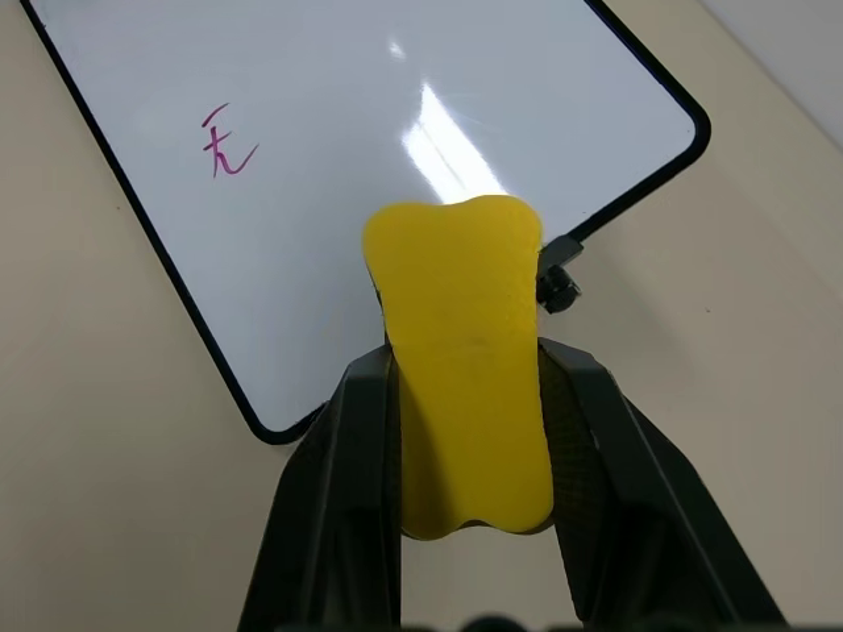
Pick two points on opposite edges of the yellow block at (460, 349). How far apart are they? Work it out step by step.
Physical size ≈ 5.7 cm
Endpoints: (450, 205), (472, 521)
Apparent size = √((472 - 450)² + (521 - 205)²) = 317 px
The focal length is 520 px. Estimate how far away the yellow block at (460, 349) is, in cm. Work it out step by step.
Distance from the camera = focal length · physical size / apparent size = 520 · 5.7 / 317 = 9.4 cm
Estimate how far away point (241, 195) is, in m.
0.217
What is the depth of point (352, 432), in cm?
7.0
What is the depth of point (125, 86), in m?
0.234
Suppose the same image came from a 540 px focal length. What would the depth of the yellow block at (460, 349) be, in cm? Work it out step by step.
Distance from the camera = focal length · physical size / apparent size = 540 · 5.7 / 317 = 9.7 cm
